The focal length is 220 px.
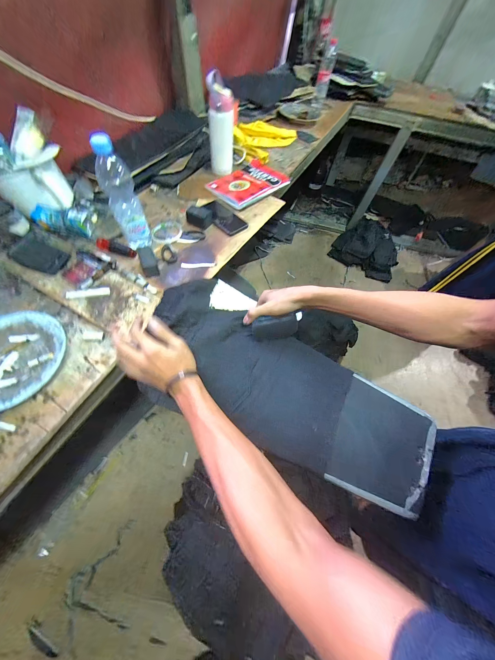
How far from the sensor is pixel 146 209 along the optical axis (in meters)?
0.71

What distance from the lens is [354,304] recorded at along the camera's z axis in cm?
38.9

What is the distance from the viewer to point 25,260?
51.7 centimetres

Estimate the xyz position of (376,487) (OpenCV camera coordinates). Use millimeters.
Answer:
(213, 259, 368)

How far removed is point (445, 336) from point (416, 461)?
0.22 m

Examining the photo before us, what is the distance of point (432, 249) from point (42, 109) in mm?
2440

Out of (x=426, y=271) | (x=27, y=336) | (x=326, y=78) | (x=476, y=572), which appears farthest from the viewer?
(x=426, y=271)

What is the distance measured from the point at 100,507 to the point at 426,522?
116.5cm

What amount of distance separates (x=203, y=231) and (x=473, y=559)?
82.2cm

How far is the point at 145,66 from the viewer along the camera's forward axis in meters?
0.73

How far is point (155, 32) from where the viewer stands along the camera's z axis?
0.72m

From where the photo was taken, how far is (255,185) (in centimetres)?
73.4

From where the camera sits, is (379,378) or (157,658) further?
(379,378)

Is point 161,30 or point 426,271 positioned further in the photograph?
point 426,271

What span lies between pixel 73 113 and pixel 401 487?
1.21 meters

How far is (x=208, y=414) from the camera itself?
0.32 m

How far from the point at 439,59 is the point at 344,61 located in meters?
0.84

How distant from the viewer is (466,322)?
0.32 m

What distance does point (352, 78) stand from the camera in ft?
4.07

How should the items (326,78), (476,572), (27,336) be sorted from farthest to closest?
1. (326,78)
2. (27,336)
3. (476,572)

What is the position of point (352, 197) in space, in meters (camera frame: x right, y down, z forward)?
(0.973, -1.220, 2.058)

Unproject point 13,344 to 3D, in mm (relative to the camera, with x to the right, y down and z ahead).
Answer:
(-470, 30, 448)

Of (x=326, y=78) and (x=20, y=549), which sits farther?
(x=326, y=78)
